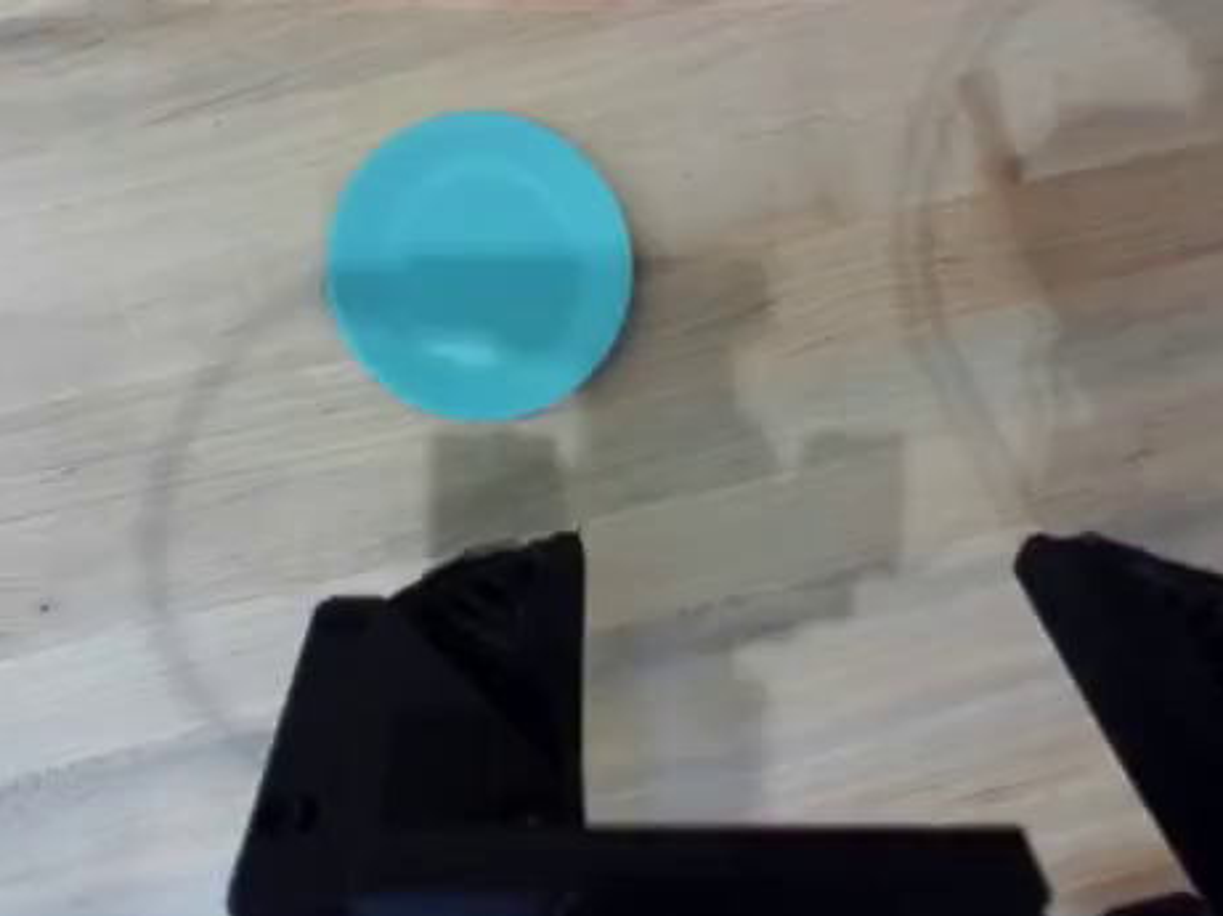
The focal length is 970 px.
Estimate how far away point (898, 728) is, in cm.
41.2
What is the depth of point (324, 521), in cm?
38.2
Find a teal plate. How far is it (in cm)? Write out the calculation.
Location: (481, 242)
Edges: (480, 112), (480, 418)
Apparent size = 418 - 112 = 306 px
Physical size ≈ 11.4 cm
Distance from the camera = focal length · physical size / apparent size = 970 · 11.4 / 306 = 36.1 cm
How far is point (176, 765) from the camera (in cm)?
39.0
